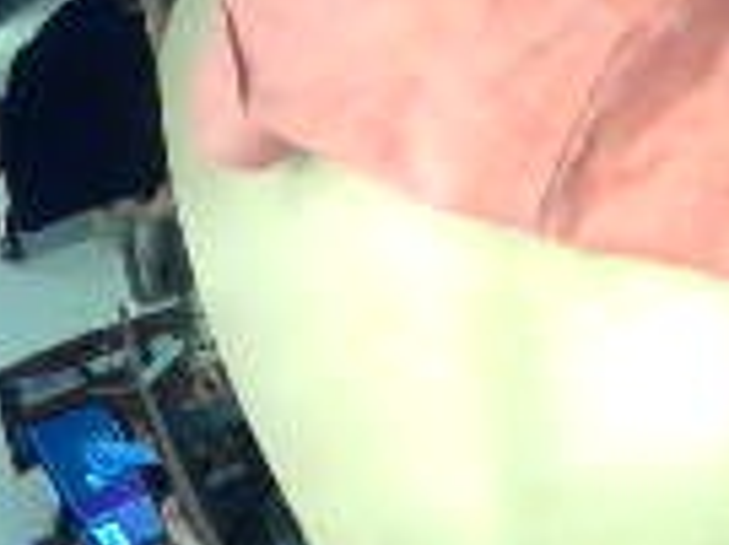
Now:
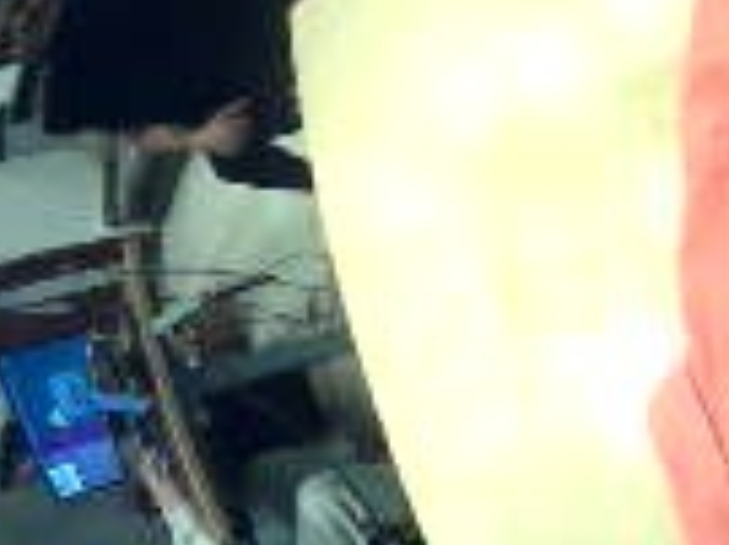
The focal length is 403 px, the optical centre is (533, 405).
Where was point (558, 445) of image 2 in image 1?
[320, 386]
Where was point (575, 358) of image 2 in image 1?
[293, 264]
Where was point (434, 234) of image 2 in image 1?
[214, 196]
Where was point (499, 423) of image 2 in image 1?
[284, 378]
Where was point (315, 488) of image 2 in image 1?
hidden
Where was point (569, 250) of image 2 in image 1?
hidden
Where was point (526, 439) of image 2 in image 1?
[302, 390]
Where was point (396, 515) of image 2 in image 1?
hidden
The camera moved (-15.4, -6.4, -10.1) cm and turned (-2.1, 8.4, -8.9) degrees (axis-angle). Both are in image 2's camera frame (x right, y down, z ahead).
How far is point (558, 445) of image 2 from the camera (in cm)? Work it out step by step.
In image 1: (320, 386)
Lens distortion: too large to triangulate
Estimated depth ~ 28.0 cm
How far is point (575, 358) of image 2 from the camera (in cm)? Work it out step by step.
In image 1: (293, 264)
Lens distortion: too large to triangulate
Estimated depth ~ 25.3 cm
